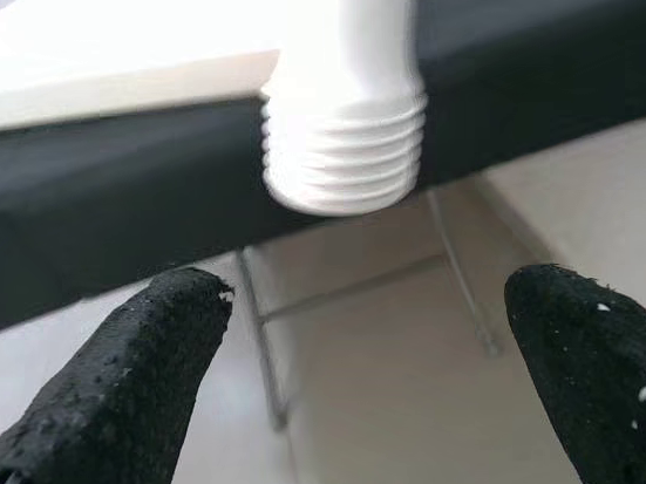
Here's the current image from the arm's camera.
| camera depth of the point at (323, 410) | 84 centimetres |
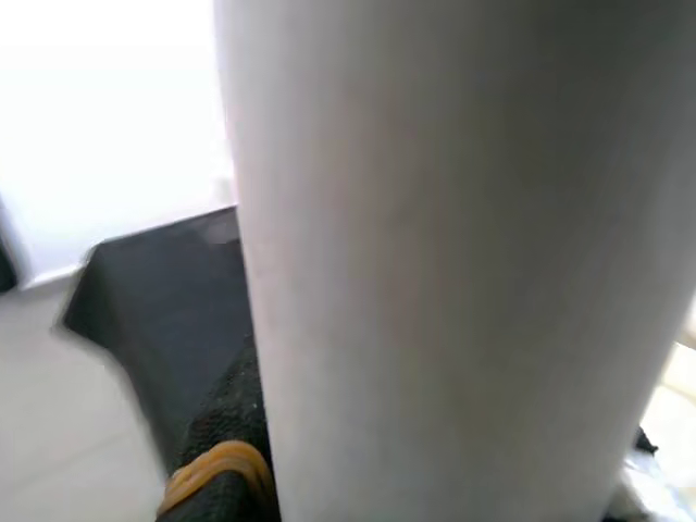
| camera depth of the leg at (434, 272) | 5 centimetres |
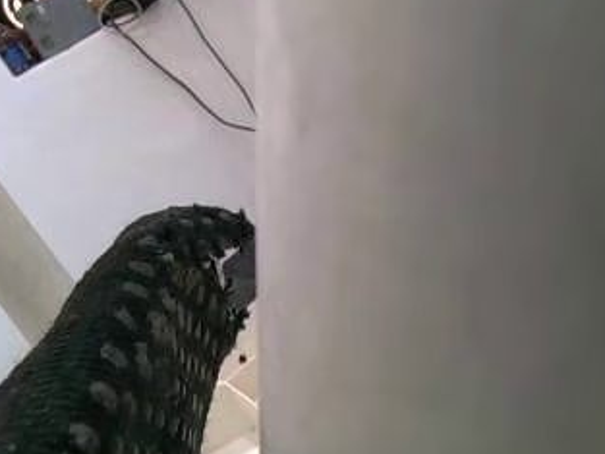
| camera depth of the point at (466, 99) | 5 centimetres |
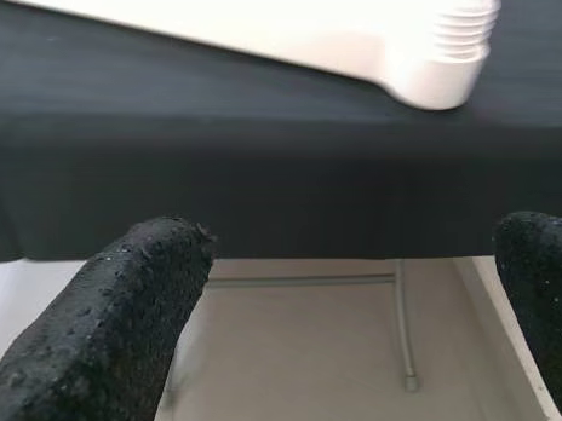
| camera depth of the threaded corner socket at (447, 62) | 25 centimetres |
